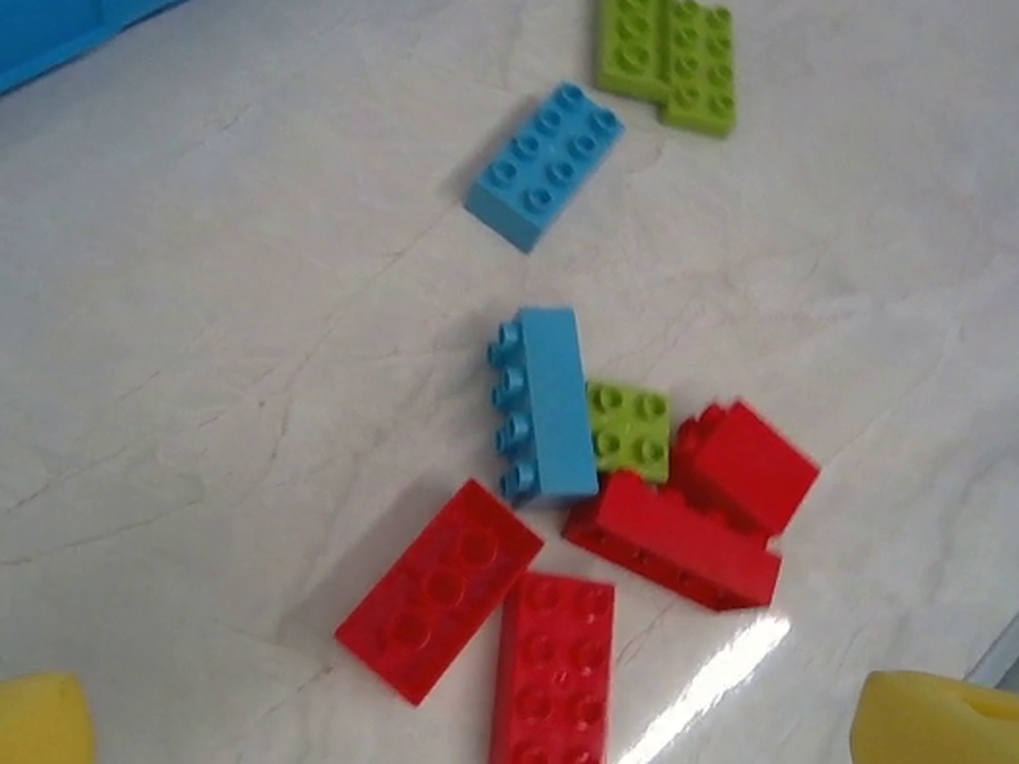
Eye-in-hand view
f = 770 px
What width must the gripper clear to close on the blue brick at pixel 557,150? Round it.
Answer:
3 cm.
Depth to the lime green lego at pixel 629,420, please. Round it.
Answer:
26 cm.
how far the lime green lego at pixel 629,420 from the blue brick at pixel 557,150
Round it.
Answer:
11 cm.
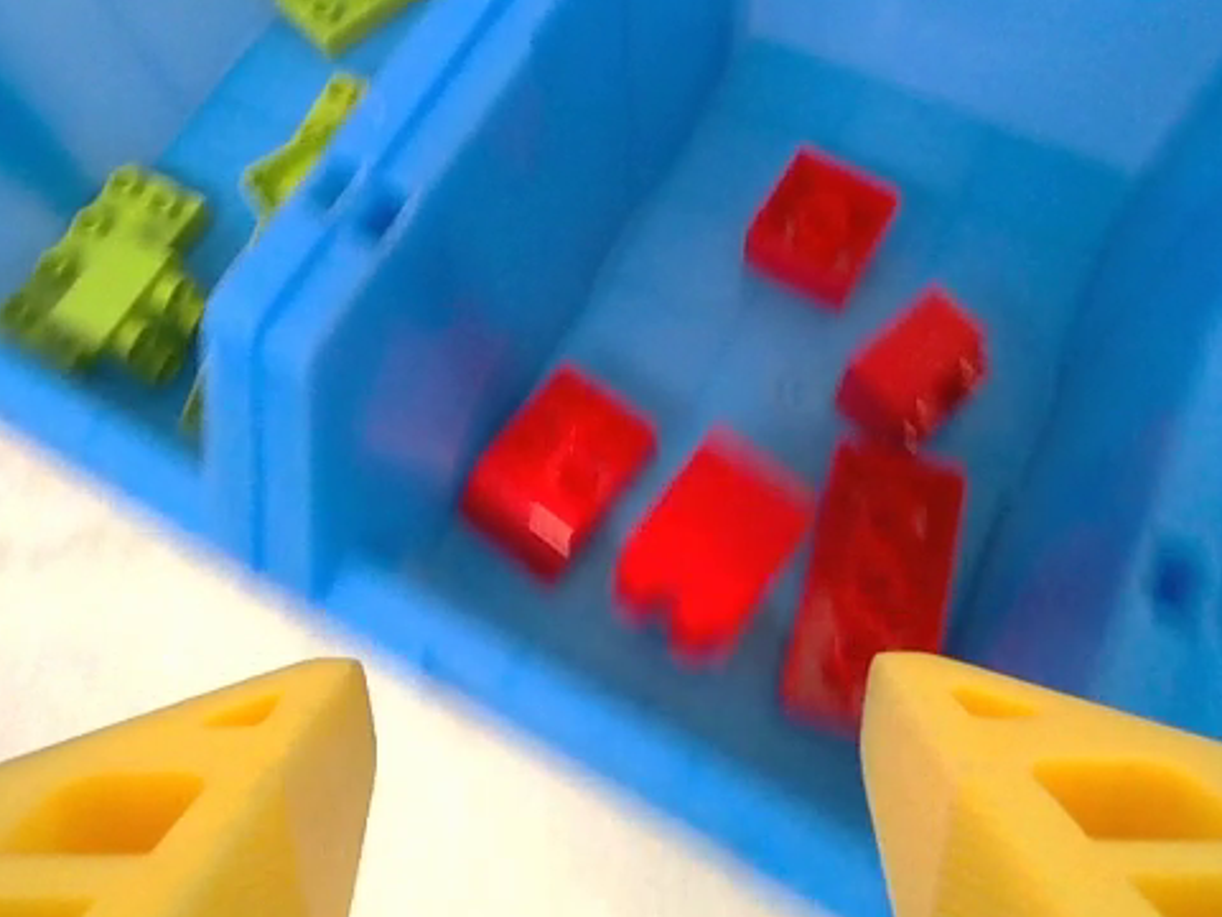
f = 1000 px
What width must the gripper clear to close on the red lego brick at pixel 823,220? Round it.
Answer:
3 cm.
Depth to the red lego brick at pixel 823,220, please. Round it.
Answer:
27 cm.
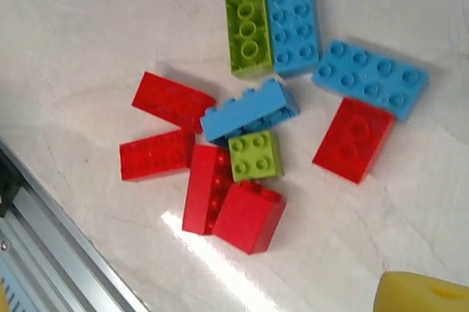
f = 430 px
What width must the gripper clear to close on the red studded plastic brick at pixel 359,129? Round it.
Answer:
3 cm.
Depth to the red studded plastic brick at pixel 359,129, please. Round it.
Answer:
26 cm.
